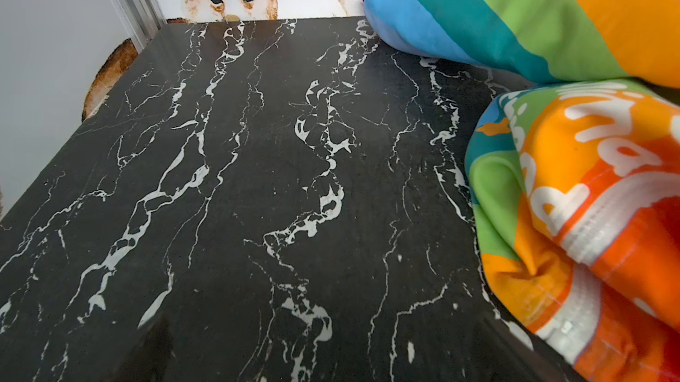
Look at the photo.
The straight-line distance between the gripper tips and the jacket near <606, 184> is fourteen centimetres.
